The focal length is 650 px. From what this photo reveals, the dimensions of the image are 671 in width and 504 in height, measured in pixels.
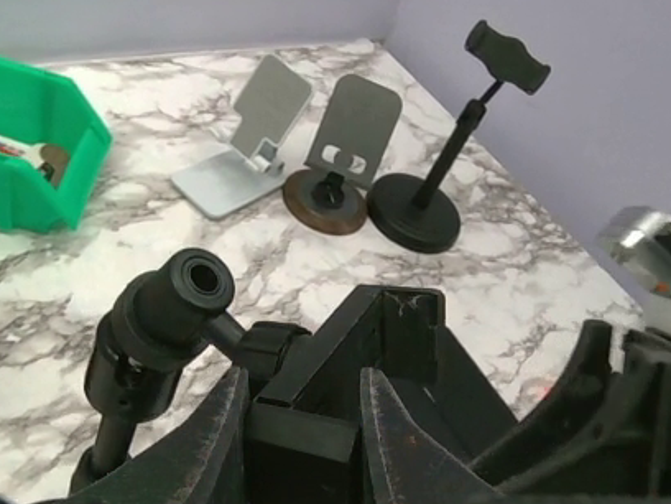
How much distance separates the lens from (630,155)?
0.774 metres

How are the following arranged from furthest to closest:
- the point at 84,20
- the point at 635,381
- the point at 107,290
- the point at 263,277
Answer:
the point at 84,20 > the point at 263,277 > the point at 107,290 > the point at 635,381

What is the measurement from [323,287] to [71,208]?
0.229m

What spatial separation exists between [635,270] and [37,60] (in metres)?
0.632

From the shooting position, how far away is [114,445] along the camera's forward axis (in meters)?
0.220

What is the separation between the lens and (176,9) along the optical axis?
750 mm

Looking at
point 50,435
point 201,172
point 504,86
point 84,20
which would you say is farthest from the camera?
point 504,86

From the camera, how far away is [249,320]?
551 millimetres

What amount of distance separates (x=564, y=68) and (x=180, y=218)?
1.688 feet

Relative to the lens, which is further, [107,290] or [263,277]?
[263,277]

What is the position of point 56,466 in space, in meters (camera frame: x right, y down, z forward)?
(-0.184, 0.141, 0.413)

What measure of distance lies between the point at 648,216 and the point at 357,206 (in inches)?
16.48

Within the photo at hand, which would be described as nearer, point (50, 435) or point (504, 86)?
point (50, 435)

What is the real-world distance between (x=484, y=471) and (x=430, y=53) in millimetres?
752

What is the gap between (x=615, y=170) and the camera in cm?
79.2

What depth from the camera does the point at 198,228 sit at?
60.3 cm

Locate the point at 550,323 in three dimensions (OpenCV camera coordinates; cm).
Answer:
(23.2, 7.8, 69.2)

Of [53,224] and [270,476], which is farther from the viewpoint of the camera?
[53,224]

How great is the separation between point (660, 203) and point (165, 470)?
791 millimetres

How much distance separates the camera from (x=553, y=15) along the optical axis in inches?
31.84

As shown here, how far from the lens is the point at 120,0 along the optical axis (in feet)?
2.295

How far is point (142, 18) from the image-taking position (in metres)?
0.732

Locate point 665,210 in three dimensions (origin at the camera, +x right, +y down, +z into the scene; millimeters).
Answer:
(388, -49, 757)
